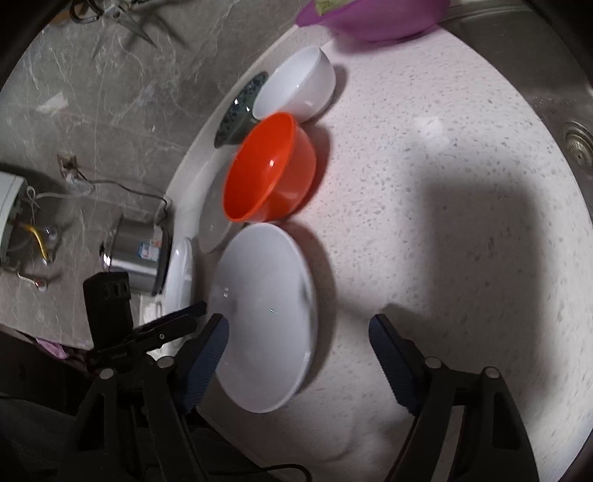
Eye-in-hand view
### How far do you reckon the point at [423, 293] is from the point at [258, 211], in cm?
13.4 centimetres

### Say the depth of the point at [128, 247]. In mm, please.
524 millimetres

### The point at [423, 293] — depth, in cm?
12.7 centimetres

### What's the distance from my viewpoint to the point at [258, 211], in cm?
17.5 centimetres

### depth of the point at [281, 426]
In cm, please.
18.9 centimetres

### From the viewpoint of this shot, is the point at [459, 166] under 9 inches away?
yes

